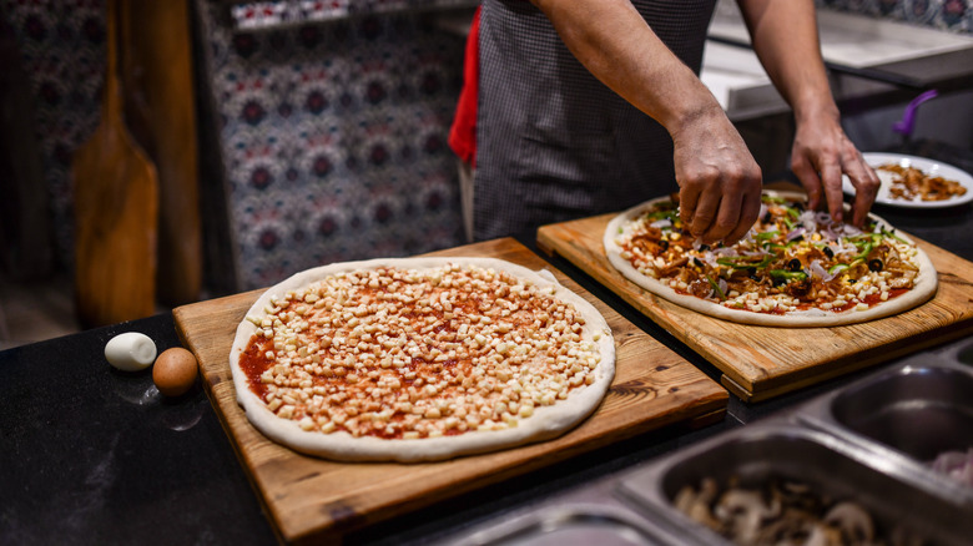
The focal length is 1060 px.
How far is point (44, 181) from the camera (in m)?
2.00
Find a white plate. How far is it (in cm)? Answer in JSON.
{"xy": [922, 167], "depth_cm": 148.1}
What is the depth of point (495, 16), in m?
1.31
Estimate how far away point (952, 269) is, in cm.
118.3
